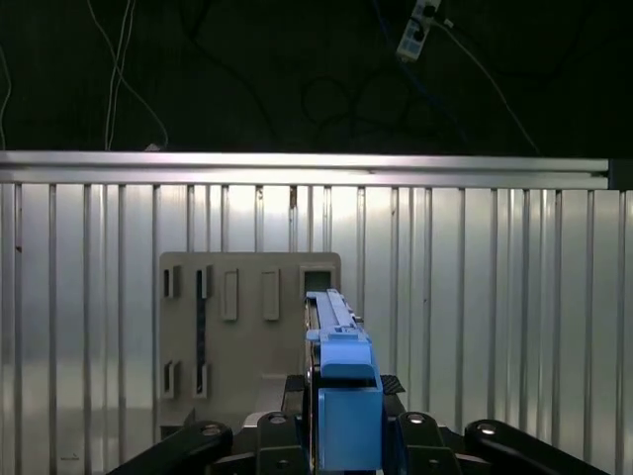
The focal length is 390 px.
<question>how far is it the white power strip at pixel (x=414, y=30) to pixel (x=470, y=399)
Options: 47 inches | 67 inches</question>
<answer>47 inches</answer>
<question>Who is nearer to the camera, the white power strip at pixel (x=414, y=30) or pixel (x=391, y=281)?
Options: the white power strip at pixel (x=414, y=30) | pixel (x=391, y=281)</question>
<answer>pixel (x=391, y=281)</answer>
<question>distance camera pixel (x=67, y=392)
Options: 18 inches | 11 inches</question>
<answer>18 inches</answer>
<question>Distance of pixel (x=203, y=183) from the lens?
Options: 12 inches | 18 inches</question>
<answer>18 inches</answer>
